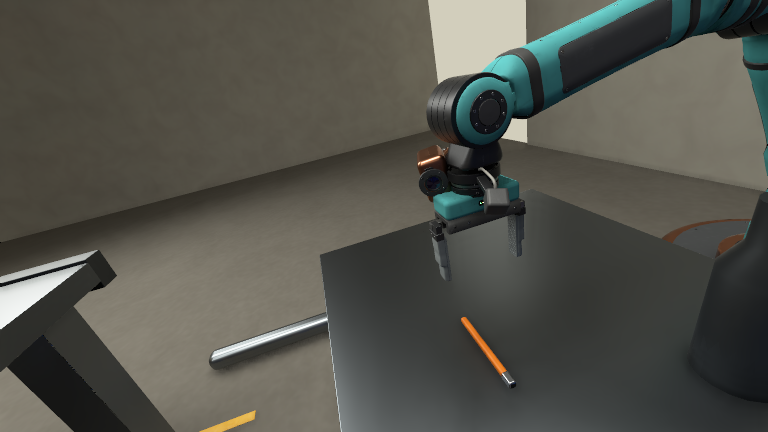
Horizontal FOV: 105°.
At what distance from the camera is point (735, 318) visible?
1.262 feet

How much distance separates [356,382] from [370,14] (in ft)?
19.674

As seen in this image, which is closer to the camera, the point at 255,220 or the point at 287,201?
the point at 255,220

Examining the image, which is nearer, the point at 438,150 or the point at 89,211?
the point at 438,150

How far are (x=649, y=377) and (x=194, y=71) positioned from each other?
6.172 meters

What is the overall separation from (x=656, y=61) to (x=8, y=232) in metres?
8.863

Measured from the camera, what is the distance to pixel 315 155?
5.789m

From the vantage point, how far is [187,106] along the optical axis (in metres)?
4.988

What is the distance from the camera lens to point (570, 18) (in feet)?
9.178

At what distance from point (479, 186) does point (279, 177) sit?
5126 mm

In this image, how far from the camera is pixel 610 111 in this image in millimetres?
2688

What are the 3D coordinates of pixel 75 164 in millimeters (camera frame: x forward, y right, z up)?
(4883, -5044, 842)

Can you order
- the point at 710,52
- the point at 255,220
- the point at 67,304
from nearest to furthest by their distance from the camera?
the point at 67,304 < the point at 710,52 < the point at 255,220

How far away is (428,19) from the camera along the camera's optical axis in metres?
5.445

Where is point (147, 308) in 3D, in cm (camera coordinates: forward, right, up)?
(214.4, -169.8, -66.4)

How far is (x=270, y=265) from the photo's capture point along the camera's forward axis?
2.346 metres

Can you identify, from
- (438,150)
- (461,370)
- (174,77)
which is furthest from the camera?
(174,77)

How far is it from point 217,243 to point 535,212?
295.8cm

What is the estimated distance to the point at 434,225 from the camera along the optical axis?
1.371ft

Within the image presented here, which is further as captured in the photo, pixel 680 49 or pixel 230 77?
pixel 230 77

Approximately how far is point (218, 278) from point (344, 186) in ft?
6.289

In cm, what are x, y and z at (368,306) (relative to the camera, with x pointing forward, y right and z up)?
(74.5, -3.9, -22.6)

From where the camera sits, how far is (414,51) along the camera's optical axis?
5.577m
